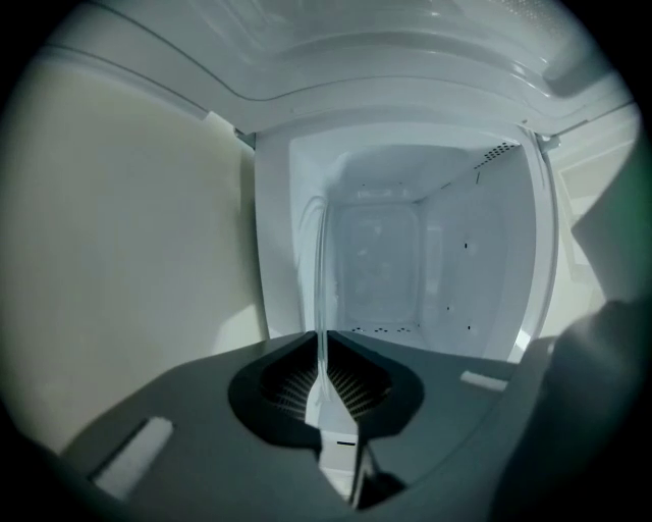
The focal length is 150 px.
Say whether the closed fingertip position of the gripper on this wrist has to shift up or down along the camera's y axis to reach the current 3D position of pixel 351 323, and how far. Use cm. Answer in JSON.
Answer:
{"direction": "down", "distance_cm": 10.1}

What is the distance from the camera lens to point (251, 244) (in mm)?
122

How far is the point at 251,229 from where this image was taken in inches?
4.76

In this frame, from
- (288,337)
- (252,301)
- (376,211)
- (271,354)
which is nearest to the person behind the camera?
(271,354)

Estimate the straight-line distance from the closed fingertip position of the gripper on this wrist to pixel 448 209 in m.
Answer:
0.223

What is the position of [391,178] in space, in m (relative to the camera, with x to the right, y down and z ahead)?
(0.099, -0.117, 0.202)

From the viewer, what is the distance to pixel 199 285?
7.6cm

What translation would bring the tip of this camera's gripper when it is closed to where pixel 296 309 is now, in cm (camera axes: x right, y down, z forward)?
(-2.9, -1.5, 0.1)

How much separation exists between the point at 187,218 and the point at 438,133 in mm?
163

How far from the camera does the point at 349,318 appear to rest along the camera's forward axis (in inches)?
13.76

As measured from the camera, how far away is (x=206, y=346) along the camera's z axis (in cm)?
7.5

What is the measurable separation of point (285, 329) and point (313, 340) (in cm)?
3.3

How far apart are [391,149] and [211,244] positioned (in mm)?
181

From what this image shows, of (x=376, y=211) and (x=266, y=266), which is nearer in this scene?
(x=266, y=266)

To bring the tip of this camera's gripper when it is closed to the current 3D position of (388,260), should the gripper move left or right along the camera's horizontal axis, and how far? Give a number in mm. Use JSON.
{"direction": "right", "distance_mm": 132}

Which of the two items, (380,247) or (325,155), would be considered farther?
(380,247)

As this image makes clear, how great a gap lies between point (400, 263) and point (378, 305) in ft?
0.357

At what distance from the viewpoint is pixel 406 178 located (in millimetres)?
198

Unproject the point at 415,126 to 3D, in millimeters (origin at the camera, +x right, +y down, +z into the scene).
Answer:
(56, -81, 70)

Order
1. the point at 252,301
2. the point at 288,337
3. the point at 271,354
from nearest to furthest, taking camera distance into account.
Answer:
the point at 271,354 < the point at 288,337 < the point at 252,301

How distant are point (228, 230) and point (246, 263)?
0.030 m

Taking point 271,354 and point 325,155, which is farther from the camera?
point 325,155

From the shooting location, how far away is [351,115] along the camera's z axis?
0.226 feet

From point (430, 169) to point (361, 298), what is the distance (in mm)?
282

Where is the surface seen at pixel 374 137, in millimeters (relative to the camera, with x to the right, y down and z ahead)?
(33, -80, 84)

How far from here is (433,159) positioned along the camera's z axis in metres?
0.129

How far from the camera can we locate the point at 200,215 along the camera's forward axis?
3.02 inches
